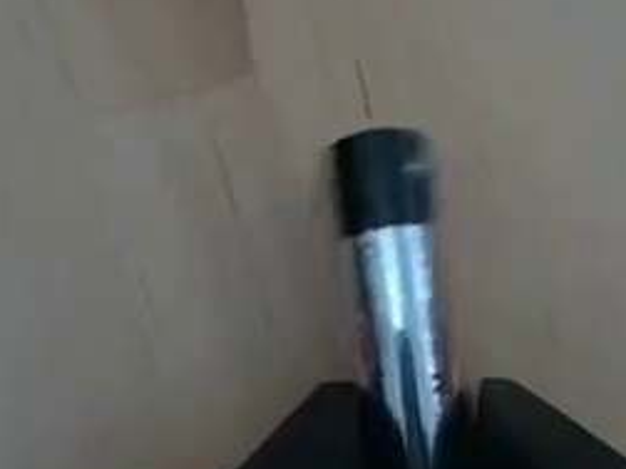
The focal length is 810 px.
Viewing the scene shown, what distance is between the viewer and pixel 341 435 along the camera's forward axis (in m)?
0.085

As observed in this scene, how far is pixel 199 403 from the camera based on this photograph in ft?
0.338

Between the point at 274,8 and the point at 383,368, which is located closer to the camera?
the point at 383,368

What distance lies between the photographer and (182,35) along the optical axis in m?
0.113

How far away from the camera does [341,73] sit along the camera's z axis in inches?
4.42

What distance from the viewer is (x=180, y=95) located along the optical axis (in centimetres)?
11.1

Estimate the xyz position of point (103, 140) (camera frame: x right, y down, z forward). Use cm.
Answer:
(-2.8, -1.3, 11.0)

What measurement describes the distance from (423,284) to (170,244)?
0.035 metres

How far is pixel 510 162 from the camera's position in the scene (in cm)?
11.0

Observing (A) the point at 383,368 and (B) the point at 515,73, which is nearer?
(A) the point at 383,368

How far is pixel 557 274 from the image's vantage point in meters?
0.107

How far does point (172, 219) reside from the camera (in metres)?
0.108

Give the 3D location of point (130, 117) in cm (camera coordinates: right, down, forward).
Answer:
(-2.5, -1.6, 11.0)

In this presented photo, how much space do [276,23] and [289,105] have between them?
0.012m

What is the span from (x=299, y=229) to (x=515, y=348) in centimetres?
3.2

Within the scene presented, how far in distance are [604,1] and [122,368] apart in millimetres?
83

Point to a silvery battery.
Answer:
[393,331]
